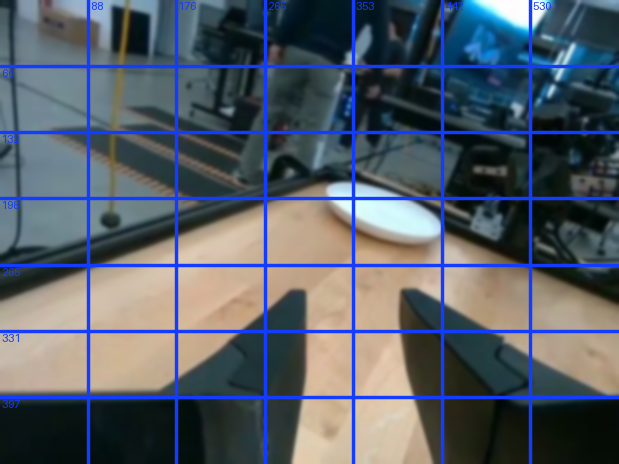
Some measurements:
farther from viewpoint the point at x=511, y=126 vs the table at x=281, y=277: point at x=511, y=126
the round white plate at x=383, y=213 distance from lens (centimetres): 63.9
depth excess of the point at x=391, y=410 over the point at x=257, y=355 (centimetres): 22.9
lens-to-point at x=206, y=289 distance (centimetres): 37.1
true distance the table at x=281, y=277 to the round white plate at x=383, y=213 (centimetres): 27.1
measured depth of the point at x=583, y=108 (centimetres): 52.6
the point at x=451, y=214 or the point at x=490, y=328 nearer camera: point at x=490, y=328
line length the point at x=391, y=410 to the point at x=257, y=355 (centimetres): 26.2
